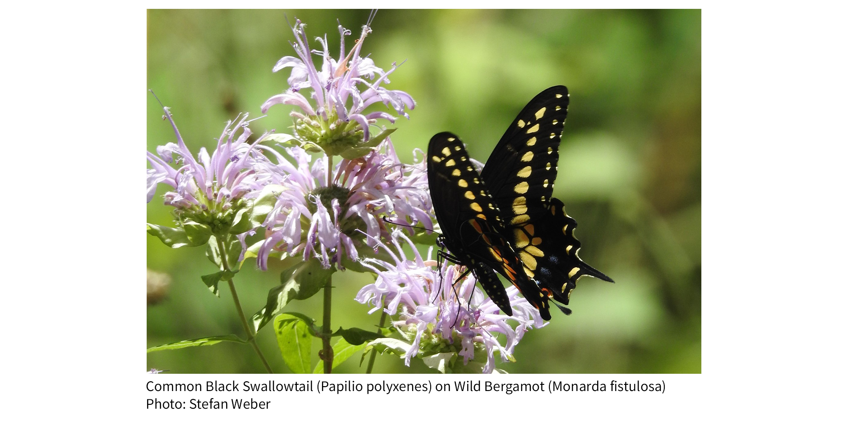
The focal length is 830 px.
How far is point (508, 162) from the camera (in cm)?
20.0
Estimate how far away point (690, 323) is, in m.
0.29
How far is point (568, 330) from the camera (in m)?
0.29
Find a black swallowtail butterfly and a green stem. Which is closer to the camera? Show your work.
Black swallowtail butterfly: pixel (510, 208), depth ≈ 20.6 cm
Green stem: pixel (241, 311), depth ≈ 18.3 cm
Compare the depths: 18.3 < 20.6
Closer to the camera: green stem
